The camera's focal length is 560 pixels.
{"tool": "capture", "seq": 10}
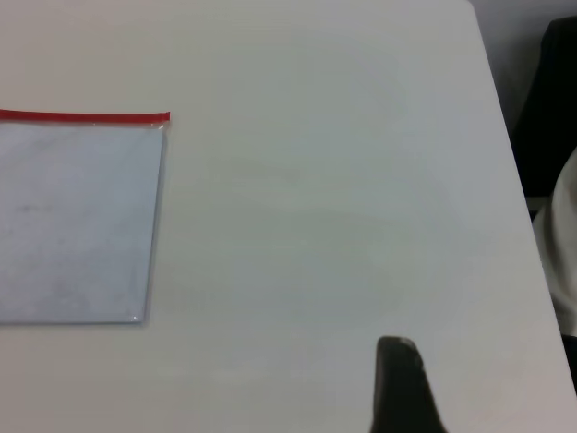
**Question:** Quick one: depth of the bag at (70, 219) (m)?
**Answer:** Around 0.534 meters.

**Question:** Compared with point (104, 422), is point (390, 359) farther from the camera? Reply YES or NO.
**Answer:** NO

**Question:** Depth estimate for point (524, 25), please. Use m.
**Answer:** Roughly 0.889 meters from the viewpoint.

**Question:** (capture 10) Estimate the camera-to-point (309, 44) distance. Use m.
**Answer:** Estimated at 0.688 meters.

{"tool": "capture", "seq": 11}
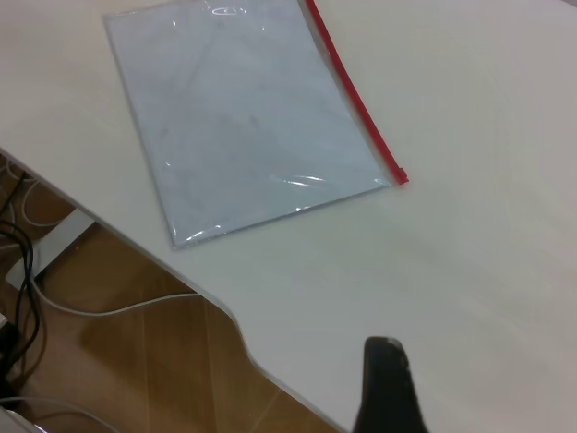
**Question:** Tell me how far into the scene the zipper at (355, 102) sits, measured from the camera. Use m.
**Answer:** Depth: 0.610 meters.

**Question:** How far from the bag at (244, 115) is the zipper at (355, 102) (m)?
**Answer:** Close to 0.122 meters.

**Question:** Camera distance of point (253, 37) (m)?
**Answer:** Point (253, 37) sits about 0.651 meters away.

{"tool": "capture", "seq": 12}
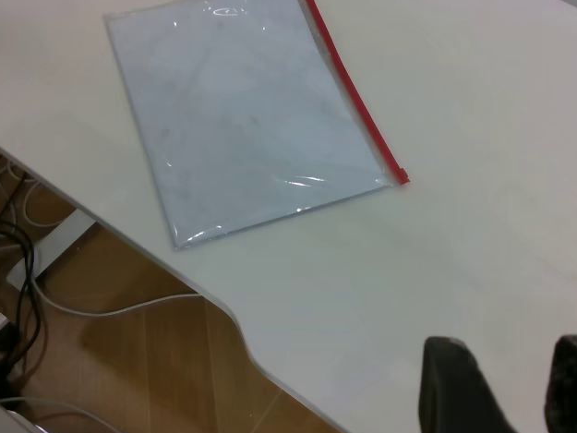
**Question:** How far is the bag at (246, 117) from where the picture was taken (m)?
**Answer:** Close to 0.594 meters.

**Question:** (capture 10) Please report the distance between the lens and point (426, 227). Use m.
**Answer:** Close to 0.560 meters.

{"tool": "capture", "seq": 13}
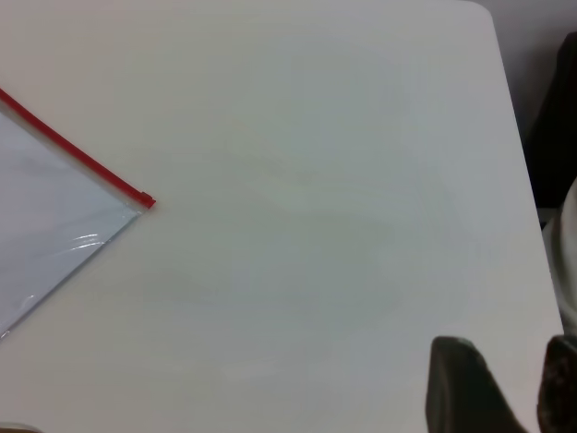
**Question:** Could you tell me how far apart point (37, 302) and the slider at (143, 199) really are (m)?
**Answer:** The distance is about 0.132 meters.

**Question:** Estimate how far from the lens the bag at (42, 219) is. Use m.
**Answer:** It's about 0.526 meters away.

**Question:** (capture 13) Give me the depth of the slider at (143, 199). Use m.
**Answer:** 0.546 meters from the camera.

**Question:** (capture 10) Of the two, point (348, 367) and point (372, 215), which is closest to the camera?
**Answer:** Point (348, 367) is nearer the lens.

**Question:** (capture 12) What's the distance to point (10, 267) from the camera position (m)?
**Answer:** Estimated at 1.459 meters.

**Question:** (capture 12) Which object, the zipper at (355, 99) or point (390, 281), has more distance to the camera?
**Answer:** Farther: the zipper at (355, 99)

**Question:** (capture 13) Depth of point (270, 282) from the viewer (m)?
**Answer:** It's about 0.514 meters away.

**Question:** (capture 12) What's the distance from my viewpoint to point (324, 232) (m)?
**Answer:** The camera is 0.532 meters from point (324, 232).

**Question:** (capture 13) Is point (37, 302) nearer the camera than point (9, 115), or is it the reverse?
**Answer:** Point (37, 302) is closer.

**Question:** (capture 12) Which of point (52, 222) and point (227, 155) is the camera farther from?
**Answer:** I think point (52, 222).

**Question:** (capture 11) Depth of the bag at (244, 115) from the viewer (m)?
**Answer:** 0.595 meters, roughly.

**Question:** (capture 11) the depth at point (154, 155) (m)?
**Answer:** 0.565 meters.

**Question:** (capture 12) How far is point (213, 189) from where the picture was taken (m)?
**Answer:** 0.549 meters or so.

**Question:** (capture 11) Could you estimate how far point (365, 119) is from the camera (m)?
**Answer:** Roughly 0.599 meters from the viewpoint.

